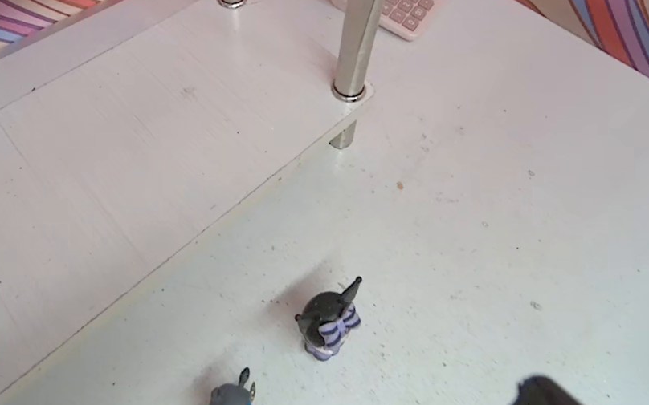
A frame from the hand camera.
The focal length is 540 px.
Given 20 cm, is the spot at pixel <511, 378> nearer the camera than that?
=> no
Given 40 cm, is the spot at pixel <524, 212> nearer the camera than that?
=> no
Given 100 cm, is the spot at pixel <59, 83> nearer the camera than that?
=> yes
Given 30 cm, is the spot at pixel <340, 389> nearer the camera than that?
=> no
Given 30 cm, is the spot at pixel <564, 131> nearer the camera than that?
=> no
Given 130 cm, is the spot at pixel <456, 204> nearer the camera than that?
=> yes
